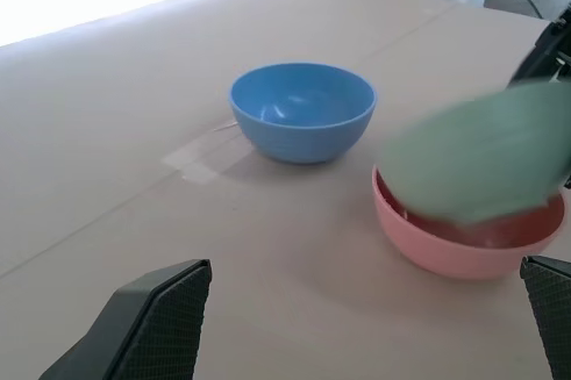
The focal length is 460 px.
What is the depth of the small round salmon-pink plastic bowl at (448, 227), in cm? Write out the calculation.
Actual size ≈ 10.5 cm
Opposite edges: (379, 217), (550, 242)
Apparent size = sqrt((550 - 379)^2 + (242 - 217)^2) = 173 px
Depth = focal length * actual size / apparent size = 460 * 10.5 / 173 = 27.9 cm
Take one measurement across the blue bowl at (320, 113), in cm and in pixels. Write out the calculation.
Actual size ≈ 11.2 cm
Opposite edges: (234, 113), (371, 113)
Apparent size = 371 - 234 = 137 px
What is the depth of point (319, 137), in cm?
36.4
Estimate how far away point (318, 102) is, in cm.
45.1
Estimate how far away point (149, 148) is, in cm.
42.7
